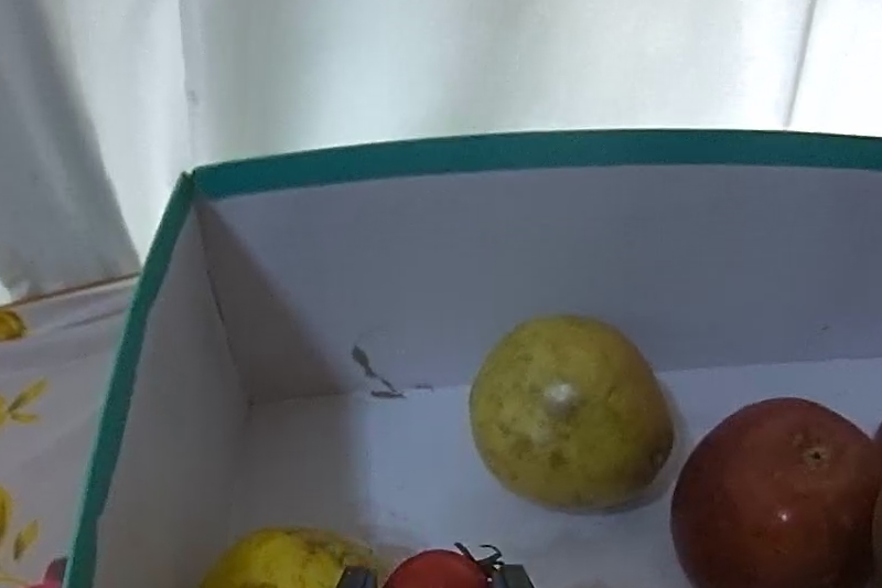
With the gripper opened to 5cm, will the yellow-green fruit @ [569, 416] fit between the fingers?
no
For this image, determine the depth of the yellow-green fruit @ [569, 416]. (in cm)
24.8cm
